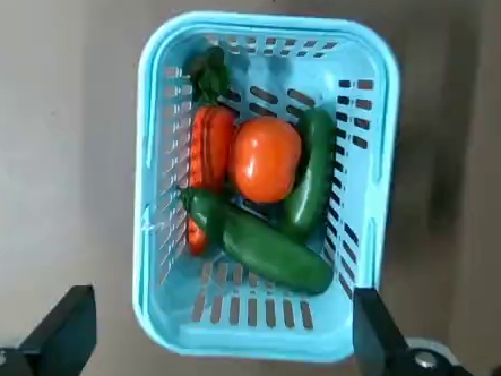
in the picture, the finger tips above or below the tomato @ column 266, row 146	below
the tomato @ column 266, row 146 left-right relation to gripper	right
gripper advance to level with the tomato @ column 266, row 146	0.269 meters
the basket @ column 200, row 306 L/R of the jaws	left
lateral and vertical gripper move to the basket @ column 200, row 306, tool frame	left: 0.040 meters, then down: 0.131 meters
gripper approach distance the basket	0.238 meters
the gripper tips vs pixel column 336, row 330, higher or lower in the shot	higher
